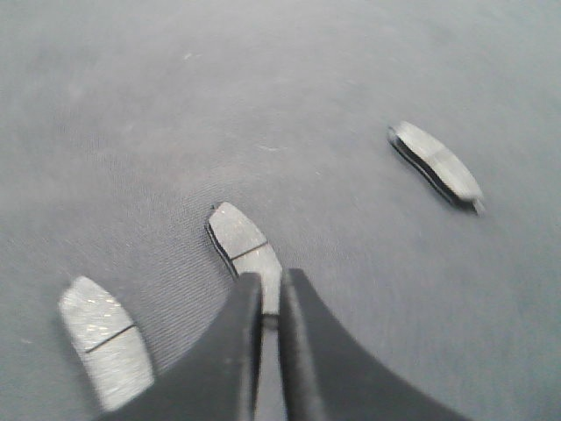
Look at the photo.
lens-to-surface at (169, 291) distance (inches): 11.9
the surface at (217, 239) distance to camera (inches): 12.5
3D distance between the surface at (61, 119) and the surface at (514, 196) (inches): 16.3
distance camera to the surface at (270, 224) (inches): 13.6
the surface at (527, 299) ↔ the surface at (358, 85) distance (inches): 10.2
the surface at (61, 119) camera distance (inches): 15.2
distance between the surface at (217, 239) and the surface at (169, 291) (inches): 2.0
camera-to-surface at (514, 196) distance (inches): 15.4
